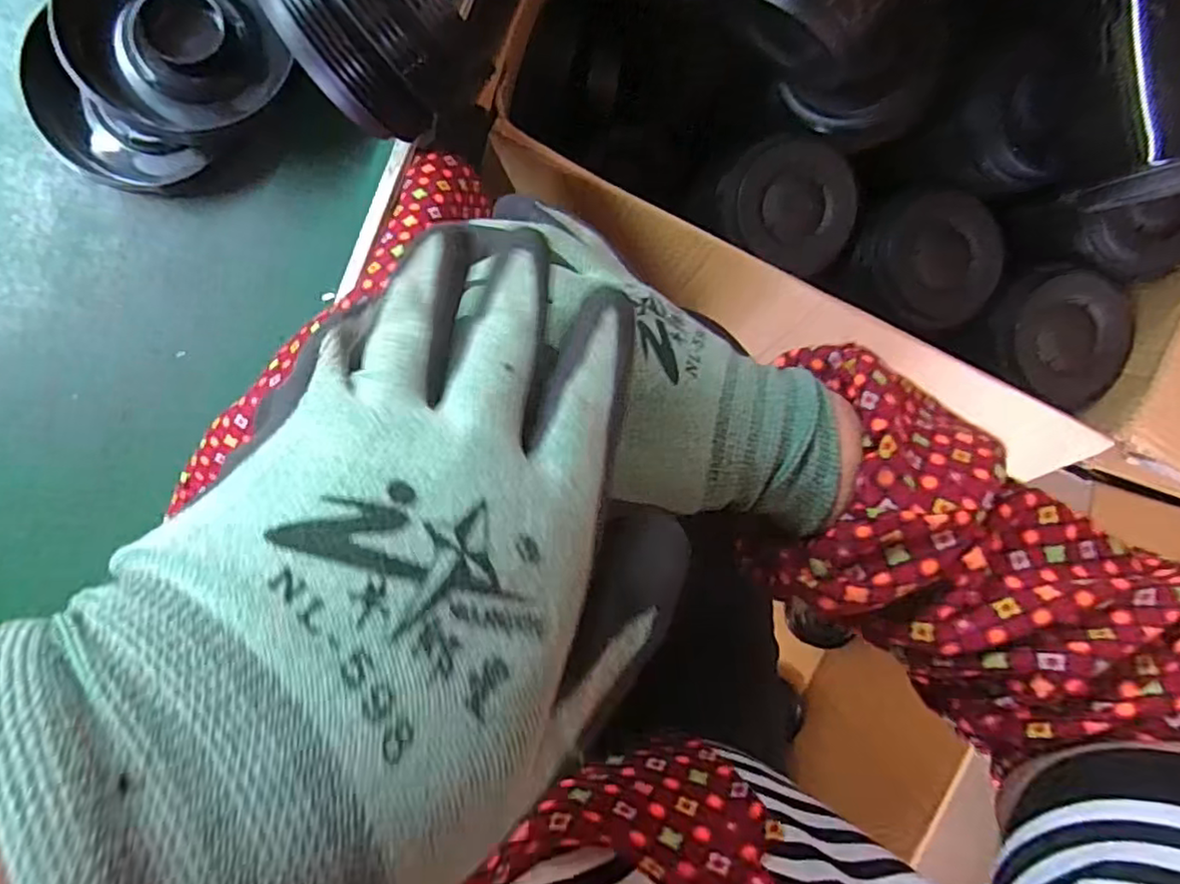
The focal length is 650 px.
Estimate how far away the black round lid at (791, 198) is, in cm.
56.3
